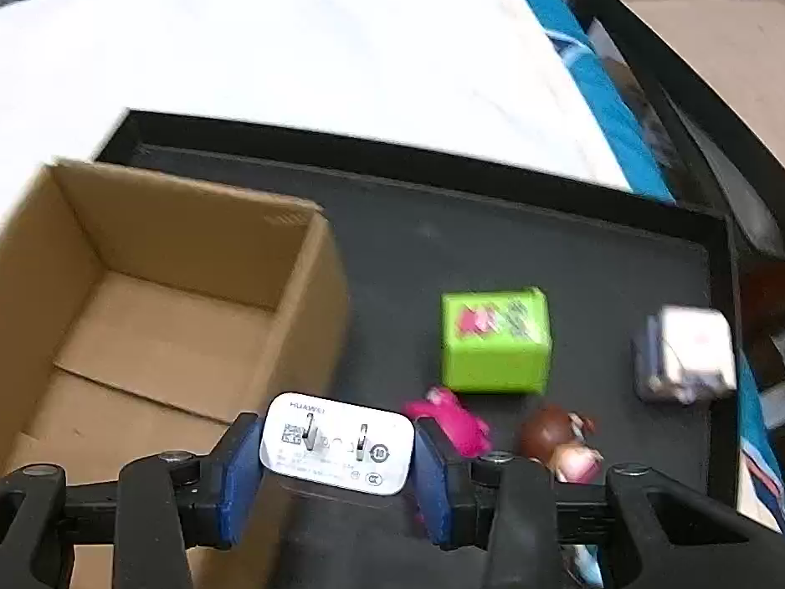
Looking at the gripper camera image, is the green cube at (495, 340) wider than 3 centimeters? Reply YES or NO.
YES

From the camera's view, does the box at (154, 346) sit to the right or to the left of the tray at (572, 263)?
left

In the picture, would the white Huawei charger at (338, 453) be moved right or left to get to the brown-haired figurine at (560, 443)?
right

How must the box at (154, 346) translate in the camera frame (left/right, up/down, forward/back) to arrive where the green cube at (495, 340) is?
right 17.8 centimeters, up 0.8 centimeters and back 4.4 centimeters

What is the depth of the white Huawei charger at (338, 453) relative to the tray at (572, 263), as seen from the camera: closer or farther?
closer

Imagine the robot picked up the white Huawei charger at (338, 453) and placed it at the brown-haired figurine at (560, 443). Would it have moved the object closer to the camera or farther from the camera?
farther

